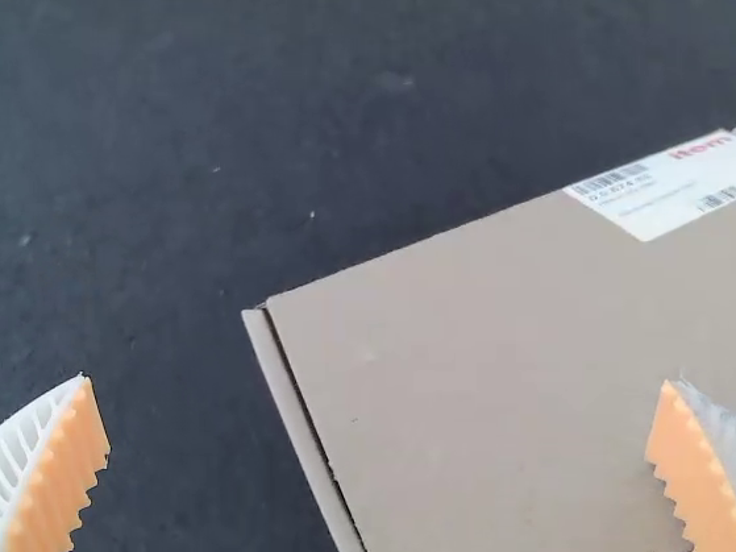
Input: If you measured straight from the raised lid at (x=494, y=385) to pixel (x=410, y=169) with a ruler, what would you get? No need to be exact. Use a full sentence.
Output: The straight-line distance between the raised lid at (x=494, y=385) and pixel (x=410, y=169) is 15cm.
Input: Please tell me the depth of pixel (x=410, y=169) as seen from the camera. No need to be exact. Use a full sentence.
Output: In this image, the depth of pixel (x=410, y=169) is roughly 31cm.
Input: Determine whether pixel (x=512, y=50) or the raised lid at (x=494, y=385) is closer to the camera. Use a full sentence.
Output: Pixel (x=512, y=50) and the raised lid at (x=494, y=385) differ in depth, and the closer of them is the raised lid at (x=494, y=385).
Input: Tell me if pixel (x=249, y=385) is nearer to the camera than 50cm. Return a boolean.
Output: true
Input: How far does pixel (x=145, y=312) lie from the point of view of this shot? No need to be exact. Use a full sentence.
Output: From the viewpoint of this photo, pixel (x=145, y=312) is 29cm away.
